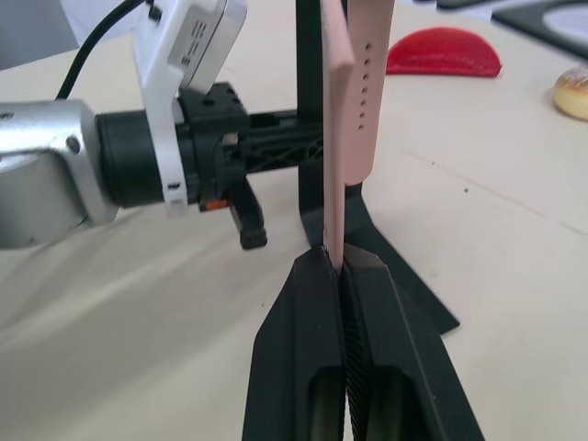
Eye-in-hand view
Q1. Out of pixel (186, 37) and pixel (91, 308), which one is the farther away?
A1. Pixel (91, 308).

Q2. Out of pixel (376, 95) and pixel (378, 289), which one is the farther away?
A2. Pixel (376, 95).

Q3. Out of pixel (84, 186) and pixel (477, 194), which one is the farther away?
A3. Pixel (477, 194).

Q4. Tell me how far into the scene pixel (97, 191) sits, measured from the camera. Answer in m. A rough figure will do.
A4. 0.16 m.

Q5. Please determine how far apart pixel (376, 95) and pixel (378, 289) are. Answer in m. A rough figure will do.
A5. 0.11 m.

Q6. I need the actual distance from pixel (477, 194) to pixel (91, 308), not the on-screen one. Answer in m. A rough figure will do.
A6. 0.30 m.

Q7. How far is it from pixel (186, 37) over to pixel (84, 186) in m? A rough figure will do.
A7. 0.08 m.

